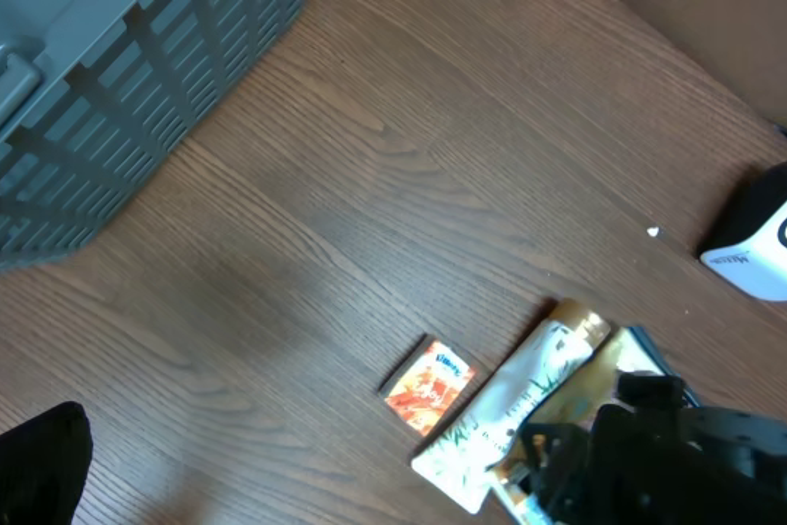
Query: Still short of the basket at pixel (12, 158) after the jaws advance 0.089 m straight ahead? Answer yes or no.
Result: Yes
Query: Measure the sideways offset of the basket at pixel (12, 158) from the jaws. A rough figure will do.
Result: 6 in left
